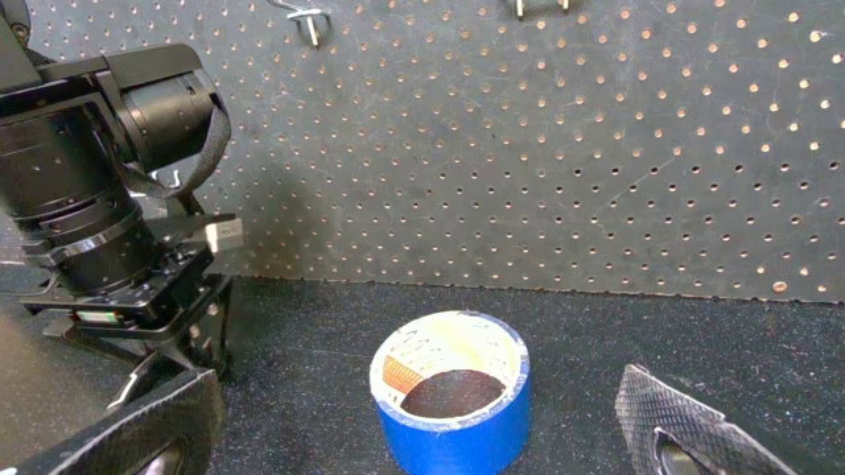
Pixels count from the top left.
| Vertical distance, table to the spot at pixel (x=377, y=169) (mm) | 100 |
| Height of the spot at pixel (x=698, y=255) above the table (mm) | 34 |
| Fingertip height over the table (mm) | 153 |
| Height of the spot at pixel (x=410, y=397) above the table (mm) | 0 |
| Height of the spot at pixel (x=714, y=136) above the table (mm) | 123 |
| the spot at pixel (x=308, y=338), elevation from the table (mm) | 0 |
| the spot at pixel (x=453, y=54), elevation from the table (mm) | 186 |
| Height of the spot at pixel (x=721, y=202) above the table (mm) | 76 |
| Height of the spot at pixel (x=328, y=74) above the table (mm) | 181 |
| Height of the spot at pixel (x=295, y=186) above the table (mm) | 85 |
